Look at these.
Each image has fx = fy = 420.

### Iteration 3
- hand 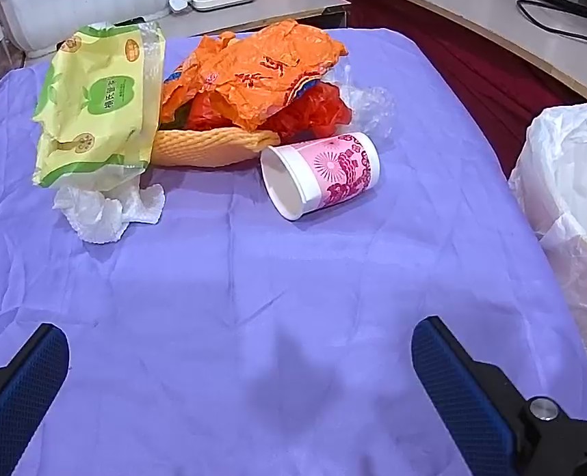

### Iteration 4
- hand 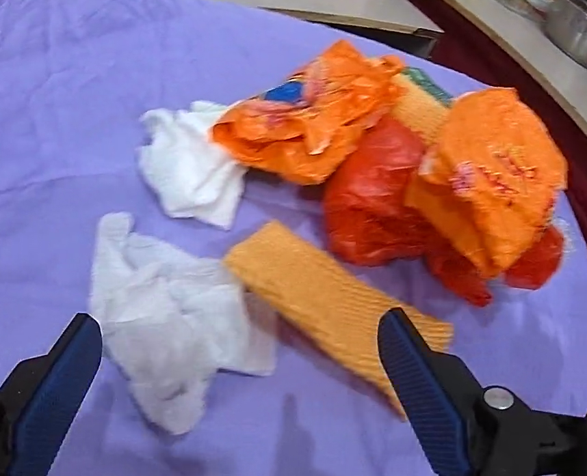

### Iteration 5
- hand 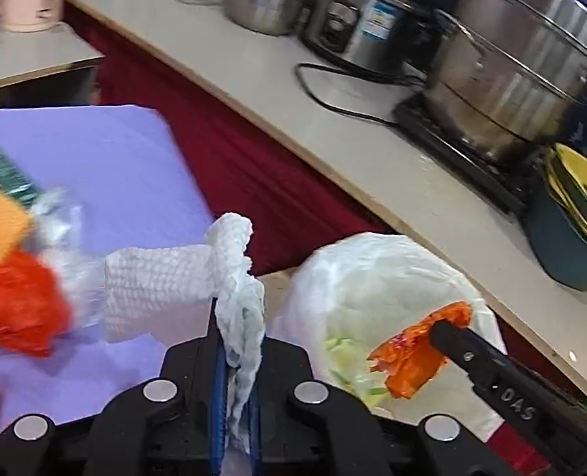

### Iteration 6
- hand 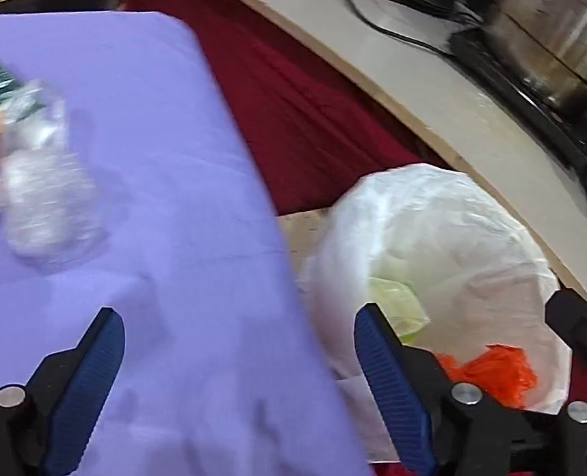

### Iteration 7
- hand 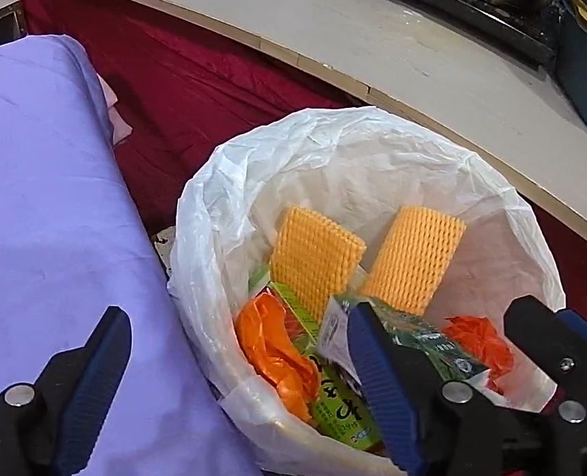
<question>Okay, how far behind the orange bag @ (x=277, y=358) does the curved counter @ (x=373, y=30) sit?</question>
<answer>roughly 7.0 inches</answer>
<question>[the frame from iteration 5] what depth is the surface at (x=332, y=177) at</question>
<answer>roughly 21.4 inches</answer>
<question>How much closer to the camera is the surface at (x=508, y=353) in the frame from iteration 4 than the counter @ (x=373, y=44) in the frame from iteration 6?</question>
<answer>9.5 inches</answer>
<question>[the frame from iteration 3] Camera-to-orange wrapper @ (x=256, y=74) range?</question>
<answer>roughly 13.1 inches</answer>
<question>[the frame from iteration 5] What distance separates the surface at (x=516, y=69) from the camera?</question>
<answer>roughly 20.7 inches</answer>
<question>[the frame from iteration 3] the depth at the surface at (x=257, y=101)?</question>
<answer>roughly 12.2 inches</answer>
